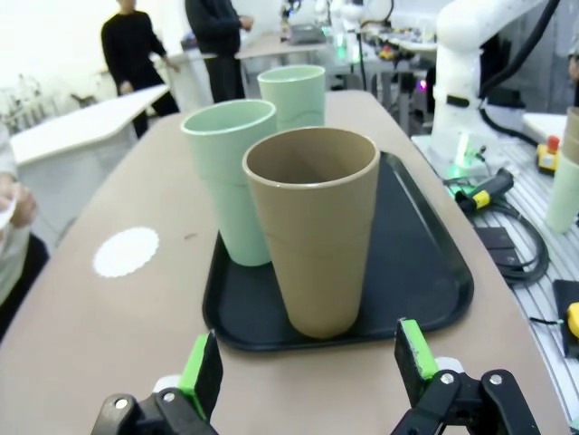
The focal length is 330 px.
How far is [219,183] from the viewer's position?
11.15 inches

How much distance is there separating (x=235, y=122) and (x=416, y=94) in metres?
3.057

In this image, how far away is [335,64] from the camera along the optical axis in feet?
6.431

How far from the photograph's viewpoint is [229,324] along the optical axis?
0.976ft

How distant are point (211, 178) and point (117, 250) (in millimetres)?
221

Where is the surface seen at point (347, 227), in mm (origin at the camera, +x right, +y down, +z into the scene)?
(35, 2, 194)

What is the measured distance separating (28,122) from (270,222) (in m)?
6.204

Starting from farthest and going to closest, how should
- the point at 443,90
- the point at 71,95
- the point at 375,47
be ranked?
the point at 71,95
the point at 375,47
the point at 443,90

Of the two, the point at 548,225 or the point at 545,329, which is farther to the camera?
the point at 548,225

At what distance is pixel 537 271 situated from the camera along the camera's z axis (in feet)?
1.462

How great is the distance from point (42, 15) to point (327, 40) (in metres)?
4.769

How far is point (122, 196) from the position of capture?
534mm

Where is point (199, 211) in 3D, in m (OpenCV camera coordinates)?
(-0.126, -0.017, 0.459)

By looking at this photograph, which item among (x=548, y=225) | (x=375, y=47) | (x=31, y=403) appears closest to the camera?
(x=31, y=403)

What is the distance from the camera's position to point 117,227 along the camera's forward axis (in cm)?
45.5

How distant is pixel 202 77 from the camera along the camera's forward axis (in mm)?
3375

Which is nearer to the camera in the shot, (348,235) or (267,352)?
(348,235)

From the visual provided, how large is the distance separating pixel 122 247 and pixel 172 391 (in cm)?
38.0

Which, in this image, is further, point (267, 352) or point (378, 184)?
point (378, 184)

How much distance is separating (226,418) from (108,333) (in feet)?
0.536

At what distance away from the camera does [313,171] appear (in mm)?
250

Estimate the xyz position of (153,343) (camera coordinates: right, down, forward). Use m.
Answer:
(-0.131, 0.116, 0.288)

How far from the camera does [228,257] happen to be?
36.9cm
